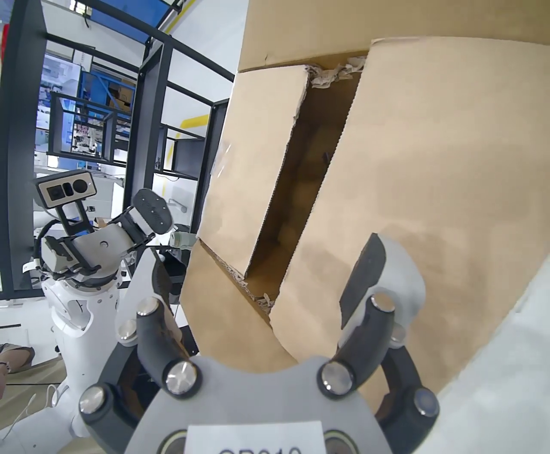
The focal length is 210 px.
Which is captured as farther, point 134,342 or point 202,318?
point 202,318

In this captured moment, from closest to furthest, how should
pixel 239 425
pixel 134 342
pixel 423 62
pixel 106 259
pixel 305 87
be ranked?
pixel 239 425 < pixel 134 342 < pixel 423 62 < pixel 305 87 < pixel 106 259

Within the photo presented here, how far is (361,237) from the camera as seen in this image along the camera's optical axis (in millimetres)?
139

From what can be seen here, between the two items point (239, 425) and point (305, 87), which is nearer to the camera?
point (239, 425)

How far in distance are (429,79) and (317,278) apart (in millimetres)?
147

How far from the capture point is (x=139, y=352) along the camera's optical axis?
6.7cm

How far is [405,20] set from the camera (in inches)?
4.54

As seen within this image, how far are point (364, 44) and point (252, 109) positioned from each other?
0.12 metres

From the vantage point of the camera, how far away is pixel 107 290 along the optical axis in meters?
0.32

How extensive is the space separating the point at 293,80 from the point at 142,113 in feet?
2.53

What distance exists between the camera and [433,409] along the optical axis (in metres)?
0.06

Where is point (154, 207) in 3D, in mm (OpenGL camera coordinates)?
(-136, 26, -257)

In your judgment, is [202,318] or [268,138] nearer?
[268,138]

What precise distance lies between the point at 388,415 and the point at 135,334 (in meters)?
0.09

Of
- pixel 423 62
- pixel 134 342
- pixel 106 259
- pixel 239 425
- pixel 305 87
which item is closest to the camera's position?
pixel 239 425

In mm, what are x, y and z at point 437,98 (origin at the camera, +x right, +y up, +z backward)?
(97, 73, -107)

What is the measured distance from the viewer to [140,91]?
783 mm

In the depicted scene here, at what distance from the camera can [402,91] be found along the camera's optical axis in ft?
0.39

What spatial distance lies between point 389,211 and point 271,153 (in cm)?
12.5

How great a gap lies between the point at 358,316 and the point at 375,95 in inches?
5.47

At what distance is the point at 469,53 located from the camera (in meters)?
0.09

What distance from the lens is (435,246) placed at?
108 millimetres

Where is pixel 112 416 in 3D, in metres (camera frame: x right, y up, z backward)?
(-0.044, -0.055, -0.059)
